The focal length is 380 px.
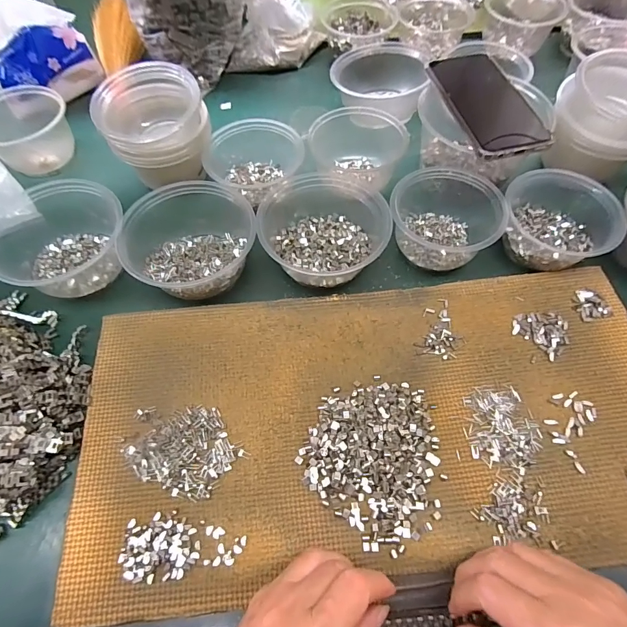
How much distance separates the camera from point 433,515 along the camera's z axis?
28.9 cm

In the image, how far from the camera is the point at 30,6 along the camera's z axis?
50.5cm

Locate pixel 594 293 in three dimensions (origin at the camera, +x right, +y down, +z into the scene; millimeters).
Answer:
(286, -19, 393)

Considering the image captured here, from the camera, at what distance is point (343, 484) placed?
0.297m

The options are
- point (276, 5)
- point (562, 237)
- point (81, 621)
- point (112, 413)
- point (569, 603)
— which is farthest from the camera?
point (276, 5)

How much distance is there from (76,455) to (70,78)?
55.0 cm

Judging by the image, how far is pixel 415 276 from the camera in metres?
0.424

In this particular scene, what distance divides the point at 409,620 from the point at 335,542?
68 mm

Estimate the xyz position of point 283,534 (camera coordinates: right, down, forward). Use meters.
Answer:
(-0.023, 0.174, 0.282)

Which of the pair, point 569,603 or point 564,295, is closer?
point 569,603

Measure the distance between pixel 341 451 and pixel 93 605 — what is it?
0.214 metres

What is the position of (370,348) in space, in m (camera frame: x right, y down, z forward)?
(0.057, 0.036, 0.374)

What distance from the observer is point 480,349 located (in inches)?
14.53

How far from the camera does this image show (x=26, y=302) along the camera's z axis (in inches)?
15.94

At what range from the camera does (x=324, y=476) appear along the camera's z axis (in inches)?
11.87

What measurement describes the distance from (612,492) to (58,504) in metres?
0.454

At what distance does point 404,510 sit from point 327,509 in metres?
0.061

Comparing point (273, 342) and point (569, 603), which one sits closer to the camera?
point (569, 603)

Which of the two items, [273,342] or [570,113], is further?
[570,113]

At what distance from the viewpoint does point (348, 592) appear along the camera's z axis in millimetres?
203

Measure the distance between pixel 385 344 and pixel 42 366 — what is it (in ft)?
1.061

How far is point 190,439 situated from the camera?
31.8 centimetres

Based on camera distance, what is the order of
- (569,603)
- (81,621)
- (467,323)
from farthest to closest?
(467,323) > (81,621) > (569,603)
